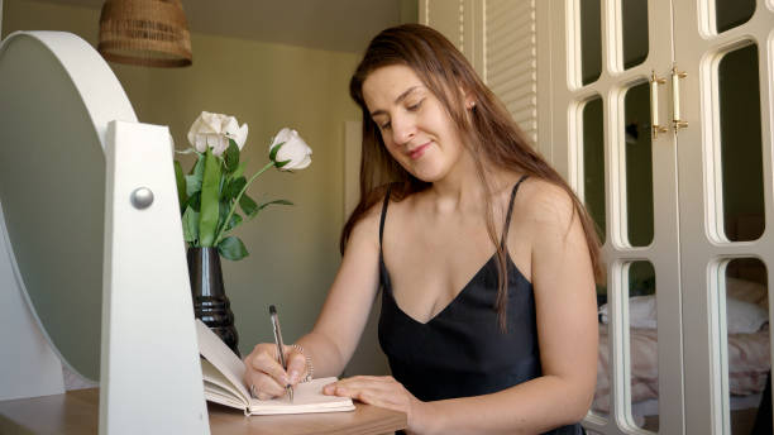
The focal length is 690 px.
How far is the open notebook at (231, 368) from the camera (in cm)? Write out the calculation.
Endpoints: (197, 342), (354, 409)
True size ~ 17.8 cm
Size in the image = sqrt((354 - 197)**2 + (409 - 342)**2) = 171 px
Distance = focal length * true size / size in the image = 690 * 17.8 / 171 = 71.8 cm
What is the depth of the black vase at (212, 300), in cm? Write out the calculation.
Endpoints: (211, 247), (236, 354)
True size ~ 19.2 cm
Size in the image = sqrt((236 - 211)**2 + (354 - 247)**2) = 110 px
Distance = focal length * true size / size in the image = 690 * 19.2 / 110 = 120.4 cm
